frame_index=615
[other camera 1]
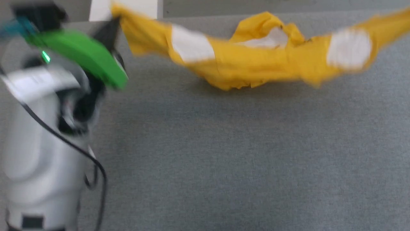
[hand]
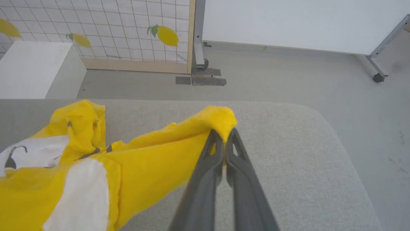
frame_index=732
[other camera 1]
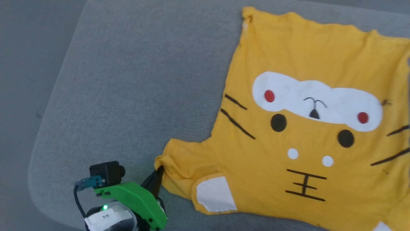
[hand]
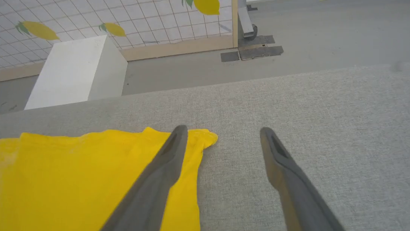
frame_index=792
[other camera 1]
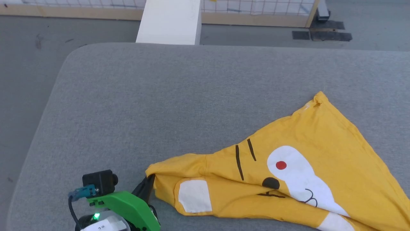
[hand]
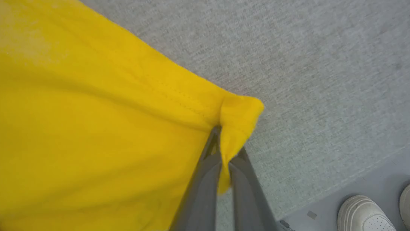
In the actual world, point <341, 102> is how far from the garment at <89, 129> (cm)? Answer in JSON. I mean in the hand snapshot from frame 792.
{"value_cm": 14.0}

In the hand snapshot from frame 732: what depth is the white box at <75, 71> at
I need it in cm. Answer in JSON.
{"value_cm": 63.3}

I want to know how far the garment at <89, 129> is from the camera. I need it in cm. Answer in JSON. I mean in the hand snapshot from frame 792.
{"value_cm": 10.4}

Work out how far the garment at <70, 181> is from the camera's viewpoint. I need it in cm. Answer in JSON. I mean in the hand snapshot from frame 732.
{"value_cm": 20.8}

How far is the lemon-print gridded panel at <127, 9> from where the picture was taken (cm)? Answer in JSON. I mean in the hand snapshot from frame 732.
{"value_cm": 61.4}

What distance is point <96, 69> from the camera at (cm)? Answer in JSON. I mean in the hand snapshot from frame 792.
{"value_cm": 9.8}

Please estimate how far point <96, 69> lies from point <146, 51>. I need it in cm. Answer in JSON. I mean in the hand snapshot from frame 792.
{"value_cm": 2.8}

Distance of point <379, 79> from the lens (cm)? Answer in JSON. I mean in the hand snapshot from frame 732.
{"value_cm": 23.3}

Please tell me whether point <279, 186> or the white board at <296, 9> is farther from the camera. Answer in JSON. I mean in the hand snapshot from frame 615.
{"value": "white board at <296, 9>"}

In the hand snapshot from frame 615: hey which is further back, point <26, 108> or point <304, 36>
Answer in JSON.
{"value": "point <304, 36>"}

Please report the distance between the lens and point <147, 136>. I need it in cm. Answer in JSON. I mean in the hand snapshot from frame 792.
{"value_cm": 10.5}

